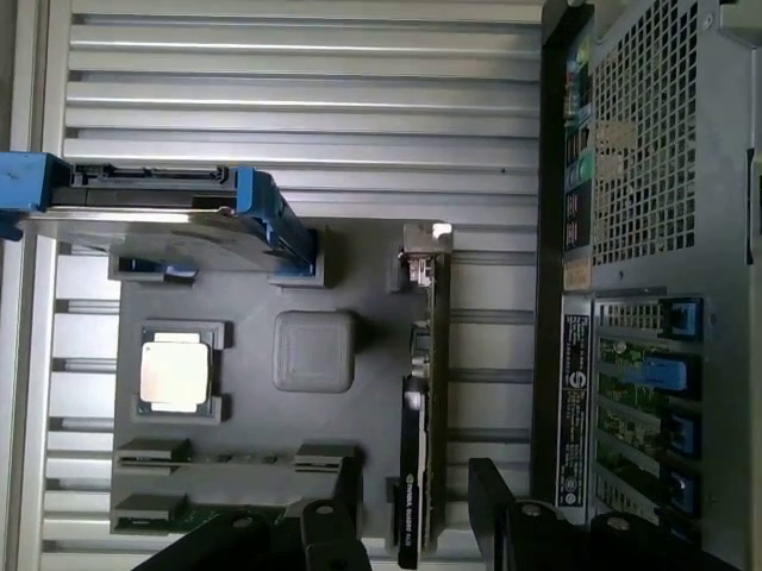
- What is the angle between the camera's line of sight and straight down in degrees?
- Roughly 4°.
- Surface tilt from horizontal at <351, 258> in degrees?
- Roughly 2°.
